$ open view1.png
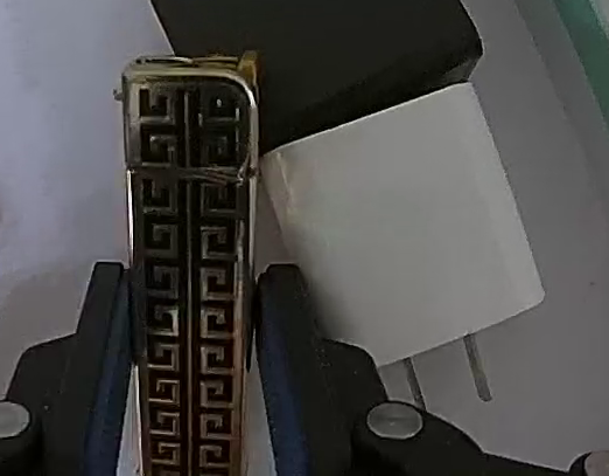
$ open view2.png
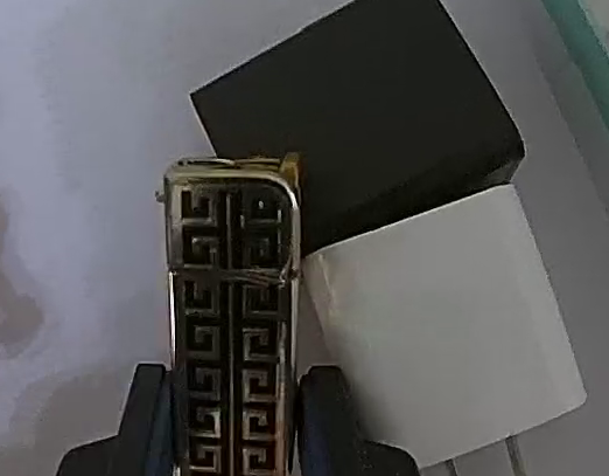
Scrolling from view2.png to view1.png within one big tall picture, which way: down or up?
Down
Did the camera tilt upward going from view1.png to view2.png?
Yes
